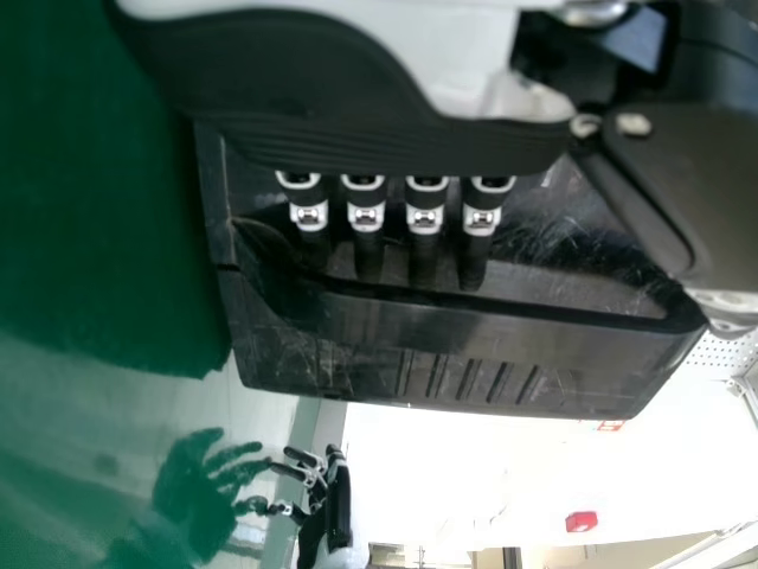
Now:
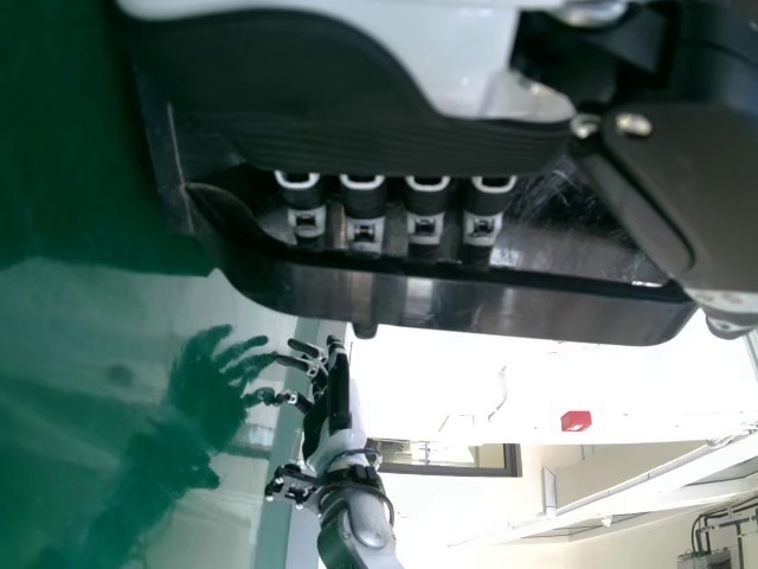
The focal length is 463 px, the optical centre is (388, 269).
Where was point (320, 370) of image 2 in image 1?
[318, 481]
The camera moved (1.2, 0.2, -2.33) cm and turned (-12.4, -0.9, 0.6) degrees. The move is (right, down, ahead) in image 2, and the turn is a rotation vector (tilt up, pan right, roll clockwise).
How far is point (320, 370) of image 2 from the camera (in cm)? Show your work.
In image 1: (318, 481)
Lens distortion: too large to triangulate
Depth by eye ≈ 43.7 cm
